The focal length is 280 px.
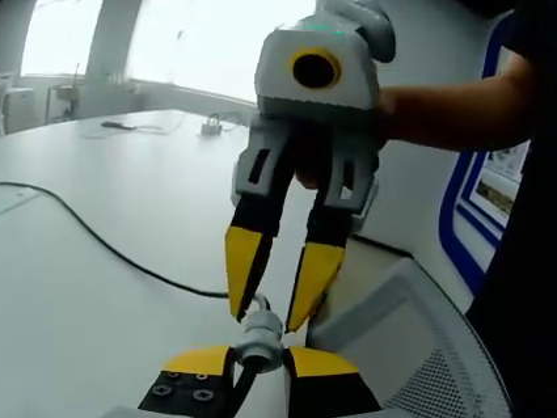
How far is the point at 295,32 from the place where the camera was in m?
0.128

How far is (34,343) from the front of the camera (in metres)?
0.181

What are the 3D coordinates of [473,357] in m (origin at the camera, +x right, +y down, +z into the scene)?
(0.161, 0.115, 0.159)

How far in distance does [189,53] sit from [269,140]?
2.925m

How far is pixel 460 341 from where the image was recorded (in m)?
0.180

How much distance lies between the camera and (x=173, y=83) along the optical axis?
2592 mm

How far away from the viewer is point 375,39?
0.139m

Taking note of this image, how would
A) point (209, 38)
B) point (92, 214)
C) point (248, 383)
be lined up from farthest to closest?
point (209, 38), point (92, 214), point (248, 383)

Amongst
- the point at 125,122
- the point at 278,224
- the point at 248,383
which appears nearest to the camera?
the point at 248,383

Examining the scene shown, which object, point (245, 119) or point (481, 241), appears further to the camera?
point (245, 119)

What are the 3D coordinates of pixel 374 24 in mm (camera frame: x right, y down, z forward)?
(60, -112, 134)

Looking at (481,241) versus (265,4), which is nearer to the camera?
(481,241)

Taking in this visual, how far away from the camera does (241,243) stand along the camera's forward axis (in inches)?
5.95

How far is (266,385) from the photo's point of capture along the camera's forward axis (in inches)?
10.01

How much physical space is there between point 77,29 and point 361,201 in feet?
14.232

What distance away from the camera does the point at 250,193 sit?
0.165m

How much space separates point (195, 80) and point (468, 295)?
3047 millimetres

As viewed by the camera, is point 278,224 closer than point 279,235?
Yes

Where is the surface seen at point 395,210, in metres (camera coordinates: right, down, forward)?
(1.098, 0.003, 2.453)

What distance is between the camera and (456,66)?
6.286 feet

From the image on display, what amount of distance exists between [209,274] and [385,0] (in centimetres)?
273.8

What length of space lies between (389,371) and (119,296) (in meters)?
0.327

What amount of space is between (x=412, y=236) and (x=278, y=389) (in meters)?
2.597
